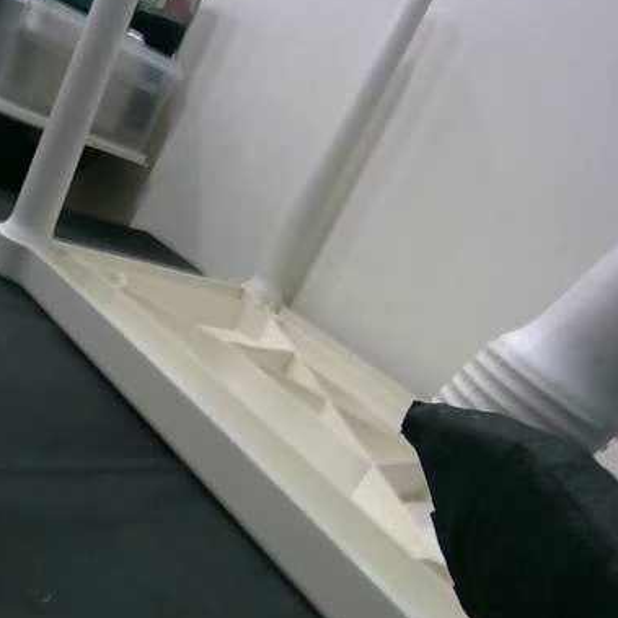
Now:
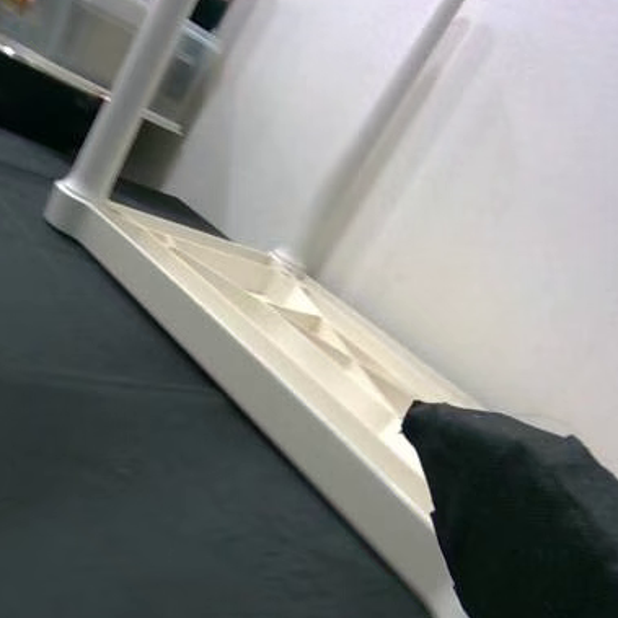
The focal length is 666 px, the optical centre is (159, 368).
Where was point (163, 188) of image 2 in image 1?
[134, 224]
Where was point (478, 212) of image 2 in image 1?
[459, 227]
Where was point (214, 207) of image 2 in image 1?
[186, 241]
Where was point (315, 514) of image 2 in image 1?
[278, 602]
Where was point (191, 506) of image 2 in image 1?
[116, 616]
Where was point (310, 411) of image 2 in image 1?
[269, 477]
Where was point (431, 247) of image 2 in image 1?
[412, 266]
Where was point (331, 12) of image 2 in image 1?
[291, 27]
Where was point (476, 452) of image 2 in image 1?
on the gripper
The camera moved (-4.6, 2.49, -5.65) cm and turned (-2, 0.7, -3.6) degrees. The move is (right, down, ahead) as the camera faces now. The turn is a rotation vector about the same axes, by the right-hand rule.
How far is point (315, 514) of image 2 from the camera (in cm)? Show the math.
In image 1: (278, 602)
Lens distortion: small
Corrected for the turn = (278, 602) rotated by (2, -0.7, 3.6) degrees = (254, 582)
Parallax in y = 582 - 514 = 68 px
Pixels from centre = 582 - 368 = 214 px
Depth = (focal length × move down - pixels from centre × move ahead) / parallax = (666 × 2.49 - 214 × (-5.65)) / 68 = (1658.34 - (-1209.1)) / 68 = 2867.44 / 68 = 42.2 cm
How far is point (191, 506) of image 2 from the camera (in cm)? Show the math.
In image 1: (116, 616)
Lens distortion: small
Corrected for the turn = (116, 616) rotated by (2, -0.7, 3.6) degrees = (94, 587)
Parallax in x = 94 - 191 = -97 px
Pixels from centre = 94 - 159 = -65 px
Depth = (focal length × move right - pixels from centre × move ahead) / parallax = (666 × (-4.6) - (-65) × (-5.65)) / (-97) = (-3063.6 - 367.25) / (-97) = -3430.85 / (-97) = 35.4 cm
